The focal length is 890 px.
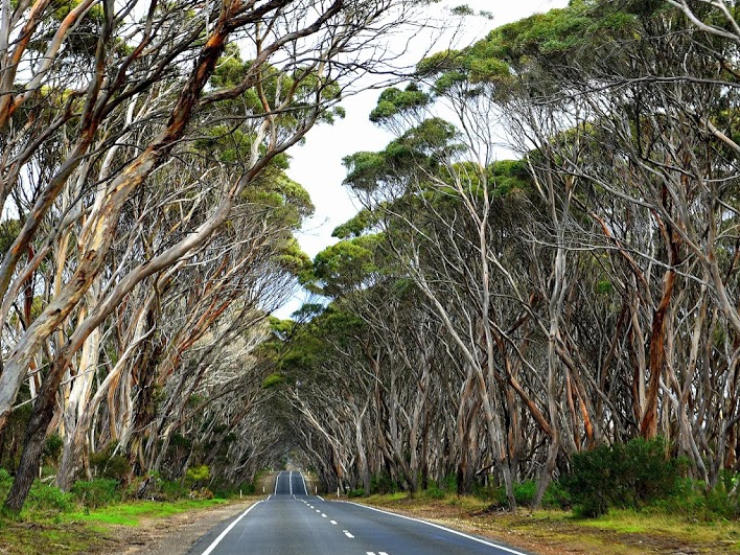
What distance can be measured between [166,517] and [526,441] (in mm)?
21928

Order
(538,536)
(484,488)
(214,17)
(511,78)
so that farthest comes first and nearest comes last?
(484,488)
(511,78)
(538,536)
(214,17)

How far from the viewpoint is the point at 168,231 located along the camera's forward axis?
2457 centimetres

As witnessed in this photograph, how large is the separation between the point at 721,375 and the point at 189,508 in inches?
855

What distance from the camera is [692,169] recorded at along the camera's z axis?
18429 millimetres

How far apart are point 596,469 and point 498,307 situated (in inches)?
398

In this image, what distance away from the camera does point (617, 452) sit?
70.4 ft

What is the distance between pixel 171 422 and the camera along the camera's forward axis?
40416 mm

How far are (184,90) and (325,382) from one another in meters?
46.5

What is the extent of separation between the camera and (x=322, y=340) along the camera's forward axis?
48758 millimetres

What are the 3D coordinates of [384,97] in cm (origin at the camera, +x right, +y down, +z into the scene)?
(43, -560, 2773)

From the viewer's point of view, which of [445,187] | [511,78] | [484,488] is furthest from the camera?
[484,488]

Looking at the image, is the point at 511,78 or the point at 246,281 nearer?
the point at 511,78

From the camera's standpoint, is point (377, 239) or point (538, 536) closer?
point (538, 536)

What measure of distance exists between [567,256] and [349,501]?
1322 inches

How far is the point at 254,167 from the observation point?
1451cm

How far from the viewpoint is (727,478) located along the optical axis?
70.5 feet

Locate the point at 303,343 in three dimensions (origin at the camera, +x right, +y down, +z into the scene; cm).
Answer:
(-368, 364, 4913)

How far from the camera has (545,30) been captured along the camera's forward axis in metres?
21.2

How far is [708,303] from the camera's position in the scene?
24853mm

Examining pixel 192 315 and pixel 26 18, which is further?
pixel 192 315

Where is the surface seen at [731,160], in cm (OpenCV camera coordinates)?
(844, -274, 2106)

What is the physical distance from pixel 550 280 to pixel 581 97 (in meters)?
7.25
